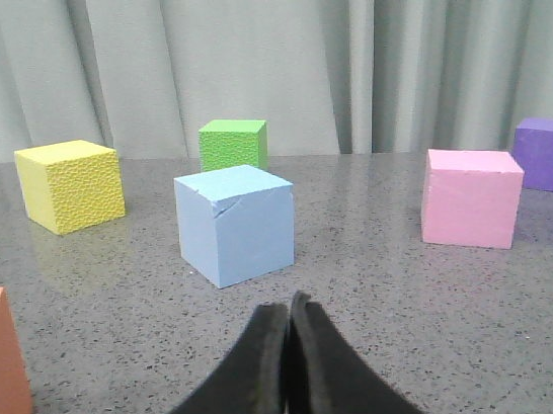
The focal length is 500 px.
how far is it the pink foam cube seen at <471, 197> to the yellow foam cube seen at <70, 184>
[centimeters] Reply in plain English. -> The pink foam cube seen at <471, 197> and the yellow foam cube seen at <70, 184> are 31.0 centimeters apart.
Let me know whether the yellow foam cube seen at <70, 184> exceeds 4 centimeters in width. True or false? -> True.
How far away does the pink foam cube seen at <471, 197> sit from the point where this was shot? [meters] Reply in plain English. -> Seen from the camera, the pink foam cube seen at <471, 197> lies at a depth of 0.361 meters.
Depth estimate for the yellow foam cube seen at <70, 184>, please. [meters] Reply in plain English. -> The depth of the yellow foam cube seen at <70, 184> is 0.400 meters.
